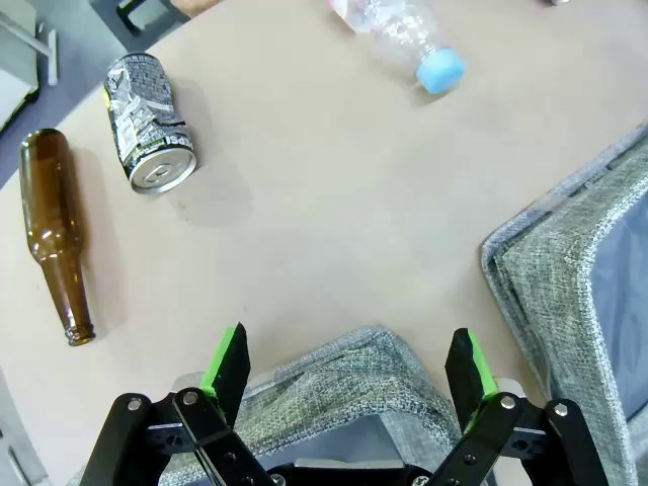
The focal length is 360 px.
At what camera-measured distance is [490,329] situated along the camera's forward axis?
0.221 m

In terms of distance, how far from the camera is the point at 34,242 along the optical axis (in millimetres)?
222

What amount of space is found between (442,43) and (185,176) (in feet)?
0.740

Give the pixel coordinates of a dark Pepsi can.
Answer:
(150, 123)

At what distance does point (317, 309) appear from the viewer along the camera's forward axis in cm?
24.0

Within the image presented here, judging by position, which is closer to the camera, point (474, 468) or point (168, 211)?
point (474, 468)

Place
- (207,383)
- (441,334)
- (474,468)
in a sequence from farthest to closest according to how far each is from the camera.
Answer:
(441,334), (207,383), (474,468)

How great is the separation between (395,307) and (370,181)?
85 mm

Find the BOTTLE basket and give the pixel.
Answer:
(335, 380)

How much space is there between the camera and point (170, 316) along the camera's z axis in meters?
0.256

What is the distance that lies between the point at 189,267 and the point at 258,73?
0.164m

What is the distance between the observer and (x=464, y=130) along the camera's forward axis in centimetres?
23.4

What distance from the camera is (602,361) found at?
0.121 metres

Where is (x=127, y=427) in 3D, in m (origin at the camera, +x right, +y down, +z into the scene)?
(-0.055, 0.045, 0.081)

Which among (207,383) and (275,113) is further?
(275,113)

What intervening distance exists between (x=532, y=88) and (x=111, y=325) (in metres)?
0.386

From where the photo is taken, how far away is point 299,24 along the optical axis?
0.264 meters

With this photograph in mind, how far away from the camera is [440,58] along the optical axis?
21.8 centimetres

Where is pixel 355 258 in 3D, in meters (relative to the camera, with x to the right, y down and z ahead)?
(0.016, -0.002, 0.239)
